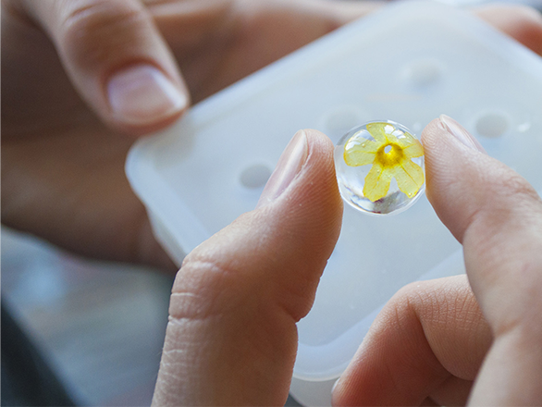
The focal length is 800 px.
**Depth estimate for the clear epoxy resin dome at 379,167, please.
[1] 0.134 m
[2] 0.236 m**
1

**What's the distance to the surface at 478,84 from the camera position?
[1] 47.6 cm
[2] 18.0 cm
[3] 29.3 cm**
2

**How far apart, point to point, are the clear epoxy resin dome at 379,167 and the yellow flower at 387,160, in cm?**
0.2 cm

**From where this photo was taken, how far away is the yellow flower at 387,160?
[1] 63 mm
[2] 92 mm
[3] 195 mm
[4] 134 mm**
4

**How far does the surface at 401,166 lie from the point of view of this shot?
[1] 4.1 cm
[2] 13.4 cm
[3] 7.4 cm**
2

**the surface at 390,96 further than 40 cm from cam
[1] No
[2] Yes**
1

